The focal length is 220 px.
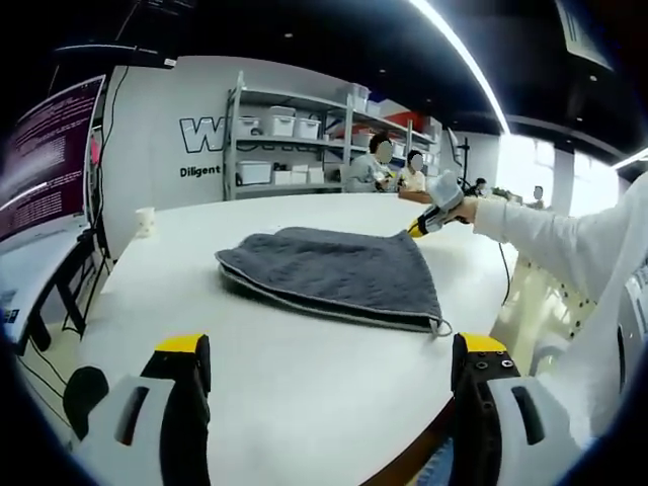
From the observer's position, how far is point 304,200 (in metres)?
1.11

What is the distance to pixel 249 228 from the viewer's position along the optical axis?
0.61 m

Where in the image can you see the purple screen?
[46,152]

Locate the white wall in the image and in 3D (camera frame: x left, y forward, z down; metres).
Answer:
(172, 112), at (1.852, 1.691, -1.550)

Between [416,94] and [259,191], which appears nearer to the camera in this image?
[259,191]

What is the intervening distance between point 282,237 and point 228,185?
93.20 inches

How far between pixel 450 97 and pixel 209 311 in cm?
488.0

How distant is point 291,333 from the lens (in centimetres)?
23.4

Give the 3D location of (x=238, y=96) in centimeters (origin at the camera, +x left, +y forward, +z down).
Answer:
(89.8, 164.9, -146.9)

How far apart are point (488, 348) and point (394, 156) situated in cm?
374.9

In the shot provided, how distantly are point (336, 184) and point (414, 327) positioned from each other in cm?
271.8

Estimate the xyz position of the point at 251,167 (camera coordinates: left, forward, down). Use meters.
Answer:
(0.887, 2.278, -0.876)

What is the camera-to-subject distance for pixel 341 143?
105.58 inches

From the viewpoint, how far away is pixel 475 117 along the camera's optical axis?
3.64 meters

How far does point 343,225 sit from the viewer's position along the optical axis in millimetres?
695

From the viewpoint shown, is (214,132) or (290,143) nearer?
(214,132)

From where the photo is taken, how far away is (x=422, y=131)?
4.44m

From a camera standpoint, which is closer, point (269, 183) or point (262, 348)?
point (262, 348)

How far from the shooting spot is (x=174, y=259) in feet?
1.25
